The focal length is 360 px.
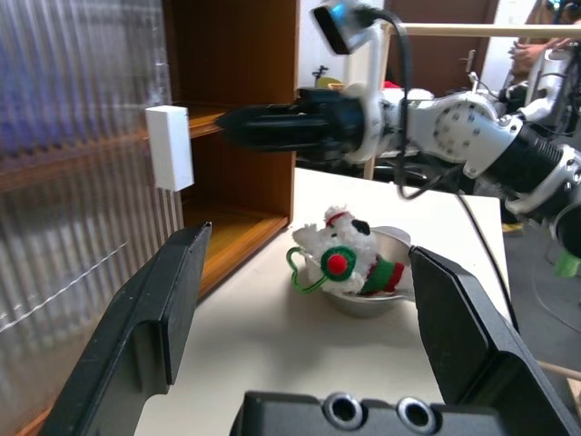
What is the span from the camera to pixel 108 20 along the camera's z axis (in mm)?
219

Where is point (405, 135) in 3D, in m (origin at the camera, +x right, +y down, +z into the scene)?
(0.101, -0.073, 0.312)

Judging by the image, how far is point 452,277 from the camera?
8.6 centimetres

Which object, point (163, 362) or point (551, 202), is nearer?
point (163, 362)

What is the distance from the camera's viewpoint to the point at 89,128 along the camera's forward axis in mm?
220

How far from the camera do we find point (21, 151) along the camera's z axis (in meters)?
0.192

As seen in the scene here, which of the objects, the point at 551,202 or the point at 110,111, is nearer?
the point at 110,111

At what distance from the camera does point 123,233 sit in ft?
0.841

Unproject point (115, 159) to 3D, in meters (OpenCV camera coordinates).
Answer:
(-0.117, -0.040, 0.239)

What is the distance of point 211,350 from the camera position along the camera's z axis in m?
0.332

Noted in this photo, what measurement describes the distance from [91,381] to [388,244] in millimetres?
404

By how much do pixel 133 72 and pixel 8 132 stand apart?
0.086 m

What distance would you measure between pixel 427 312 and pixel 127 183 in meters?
0.222

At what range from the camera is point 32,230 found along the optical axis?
0.204m

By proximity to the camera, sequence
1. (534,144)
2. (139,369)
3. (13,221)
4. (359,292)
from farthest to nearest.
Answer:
(359,292)
(534,144)
(13,221)
(139,369)

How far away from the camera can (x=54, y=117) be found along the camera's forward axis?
201 mm

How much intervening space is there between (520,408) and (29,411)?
279 millimetres

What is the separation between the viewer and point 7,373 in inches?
8.22

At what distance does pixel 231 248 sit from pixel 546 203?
0.327 metres

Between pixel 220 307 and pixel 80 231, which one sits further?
pixel 220 307

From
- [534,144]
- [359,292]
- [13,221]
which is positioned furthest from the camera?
[359,292]

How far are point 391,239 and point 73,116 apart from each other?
34.6cm

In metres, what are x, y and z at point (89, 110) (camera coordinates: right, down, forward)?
(-0.123, -0.066, 0.217)
